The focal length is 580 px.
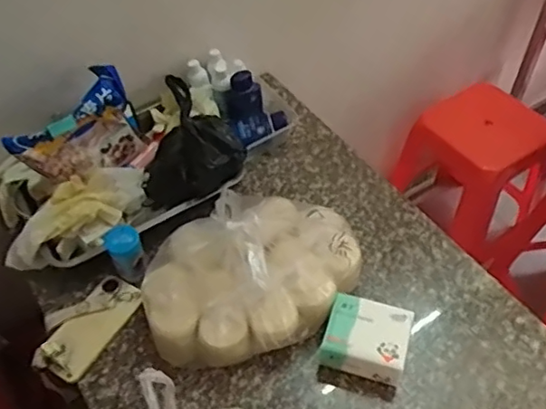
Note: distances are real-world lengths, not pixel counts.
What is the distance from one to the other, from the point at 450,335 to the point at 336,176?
0.339 metres

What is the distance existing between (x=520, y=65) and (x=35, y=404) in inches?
60.89

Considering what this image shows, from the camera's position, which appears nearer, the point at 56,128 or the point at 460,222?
the point at 56,128

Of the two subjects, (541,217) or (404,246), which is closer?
(404,246)

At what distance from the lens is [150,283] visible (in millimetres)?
832

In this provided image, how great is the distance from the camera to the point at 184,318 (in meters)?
0.816

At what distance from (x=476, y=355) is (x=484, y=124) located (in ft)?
2.732

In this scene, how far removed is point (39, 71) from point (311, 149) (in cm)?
48.0

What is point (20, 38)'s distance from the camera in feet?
2.470

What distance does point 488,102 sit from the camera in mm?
1496

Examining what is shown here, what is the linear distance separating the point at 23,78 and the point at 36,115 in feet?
0.555

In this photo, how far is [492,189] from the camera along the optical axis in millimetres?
1534

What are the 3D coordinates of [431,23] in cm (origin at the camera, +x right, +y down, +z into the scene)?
(38.9, -44.6, 143.4)

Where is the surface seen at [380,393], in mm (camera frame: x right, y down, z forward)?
(147, 258, 799)

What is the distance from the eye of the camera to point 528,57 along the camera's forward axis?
1702 mm

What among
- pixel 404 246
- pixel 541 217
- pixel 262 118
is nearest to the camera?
pixel 404 246

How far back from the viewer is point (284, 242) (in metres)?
0.843

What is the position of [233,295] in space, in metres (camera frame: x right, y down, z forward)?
(-0.055, 0.125, 0.799)

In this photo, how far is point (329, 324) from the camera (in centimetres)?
79.3

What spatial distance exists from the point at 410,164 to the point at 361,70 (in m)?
0.317

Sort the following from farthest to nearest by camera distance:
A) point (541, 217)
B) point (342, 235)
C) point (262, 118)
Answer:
point (541, 217) > point (262, 118) > point (342, 235)

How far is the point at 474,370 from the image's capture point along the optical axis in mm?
806

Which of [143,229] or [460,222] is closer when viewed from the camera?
[143,229]
